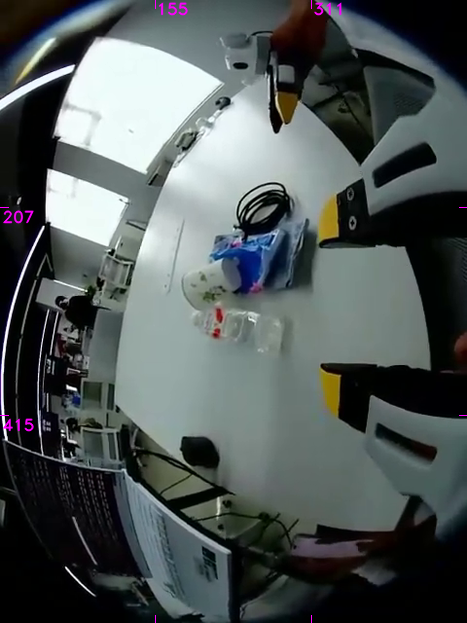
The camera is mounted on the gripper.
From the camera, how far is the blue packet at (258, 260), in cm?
Roughly 29.4 cm.
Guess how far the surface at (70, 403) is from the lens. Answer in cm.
Roughly 209.8 cm.
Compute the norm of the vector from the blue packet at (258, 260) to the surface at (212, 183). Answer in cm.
Roughly 47.8 cm.
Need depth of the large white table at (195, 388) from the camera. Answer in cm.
Roughly 38.0 cm.
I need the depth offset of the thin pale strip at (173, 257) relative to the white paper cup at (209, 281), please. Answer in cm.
Roughly 34.3 cm.
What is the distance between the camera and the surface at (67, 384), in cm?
Roughly 208.8 cm.
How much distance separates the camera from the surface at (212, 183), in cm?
Roughly 60.7 cm.
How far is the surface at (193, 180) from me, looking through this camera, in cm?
Roughly 79.2 cm.
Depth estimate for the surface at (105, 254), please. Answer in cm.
Roughly 304.6 cm.
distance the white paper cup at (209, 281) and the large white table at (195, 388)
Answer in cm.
Roughly 21.7 cm.
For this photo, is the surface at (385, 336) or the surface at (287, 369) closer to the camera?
The surface at (385, 336).
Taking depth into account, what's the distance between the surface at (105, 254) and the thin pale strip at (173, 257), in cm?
Roughly 322.5 cm.
